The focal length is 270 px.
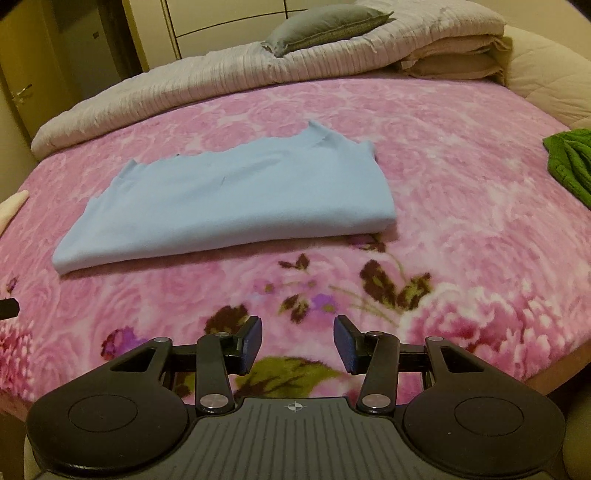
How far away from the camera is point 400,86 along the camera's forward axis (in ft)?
1.998

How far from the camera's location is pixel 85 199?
465 millimetres

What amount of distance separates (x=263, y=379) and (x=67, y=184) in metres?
0.781

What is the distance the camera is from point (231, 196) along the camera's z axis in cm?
34.0

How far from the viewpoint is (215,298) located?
9.87 inches

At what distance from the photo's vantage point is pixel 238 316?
232mm

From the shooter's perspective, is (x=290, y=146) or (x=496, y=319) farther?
(x=290, y=146)

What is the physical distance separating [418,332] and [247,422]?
0.190 metres

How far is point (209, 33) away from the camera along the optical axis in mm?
1307

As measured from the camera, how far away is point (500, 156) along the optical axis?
364 millimetres

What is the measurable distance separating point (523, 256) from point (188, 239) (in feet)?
1.251

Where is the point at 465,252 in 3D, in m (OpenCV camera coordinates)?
(0.175, -0.007, 0.249)

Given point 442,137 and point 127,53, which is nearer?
point 442,137

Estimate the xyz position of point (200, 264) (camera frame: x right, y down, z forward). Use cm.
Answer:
(-10.3, 0.7, 28.3)

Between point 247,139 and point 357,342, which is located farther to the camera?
point 247,139

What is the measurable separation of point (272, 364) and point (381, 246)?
154 millimetres

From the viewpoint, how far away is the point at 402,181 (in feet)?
1.114
